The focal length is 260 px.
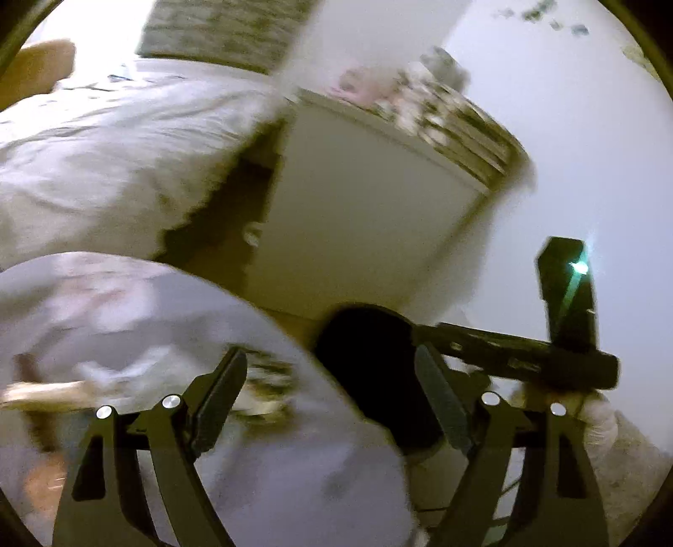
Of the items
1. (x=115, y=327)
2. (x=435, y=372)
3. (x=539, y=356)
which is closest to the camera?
(x=435, y=372)

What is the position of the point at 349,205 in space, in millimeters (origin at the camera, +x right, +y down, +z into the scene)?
(49, -210, 694)

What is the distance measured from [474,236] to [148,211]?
887 mm

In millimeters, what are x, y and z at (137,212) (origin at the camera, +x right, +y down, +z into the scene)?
(-401, -141, 411)

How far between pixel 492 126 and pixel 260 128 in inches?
41.38

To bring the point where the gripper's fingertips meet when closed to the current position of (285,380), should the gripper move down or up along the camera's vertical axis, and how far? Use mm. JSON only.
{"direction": "down", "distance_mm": 50}

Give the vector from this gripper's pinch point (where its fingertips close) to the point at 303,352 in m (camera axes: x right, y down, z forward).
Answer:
(-0.028, 0.035, 0.118)

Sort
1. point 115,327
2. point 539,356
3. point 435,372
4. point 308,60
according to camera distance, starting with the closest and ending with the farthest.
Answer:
point 435,372, point 539,356, point 115,327, point 308,60

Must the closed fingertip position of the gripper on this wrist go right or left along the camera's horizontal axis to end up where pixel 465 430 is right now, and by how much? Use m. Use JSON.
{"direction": "right", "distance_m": 0.043}

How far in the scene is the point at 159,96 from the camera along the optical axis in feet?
3.196

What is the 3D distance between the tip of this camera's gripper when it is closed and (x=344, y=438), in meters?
0.117

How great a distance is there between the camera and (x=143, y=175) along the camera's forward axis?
1.448ft

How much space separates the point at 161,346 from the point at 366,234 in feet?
2.187

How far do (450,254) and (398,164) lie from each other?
1.199 ft

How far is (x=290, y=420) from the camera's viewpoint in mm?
187

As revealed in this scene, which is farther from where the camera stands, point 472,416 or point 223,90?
point 223,90

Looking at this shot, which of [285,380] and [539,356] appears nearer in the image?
[539,356]

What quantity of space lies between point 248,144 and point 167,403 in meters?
1.220

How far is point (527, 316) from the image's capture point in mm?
491

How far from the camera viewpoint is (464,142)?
56.5cm

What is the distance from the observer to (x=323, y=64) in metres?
1.223

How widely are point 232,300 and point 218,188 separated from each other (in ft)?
2.572

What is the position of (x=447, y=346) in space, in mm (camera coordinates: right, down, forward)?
(82, 46, 167)

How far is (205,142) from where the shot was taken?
72.9 centimetres

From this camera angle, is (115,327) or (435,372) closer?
(435,372)

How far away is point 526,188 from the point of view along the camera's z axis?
53.9cm

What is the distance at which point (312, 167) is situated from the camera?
2.000ft
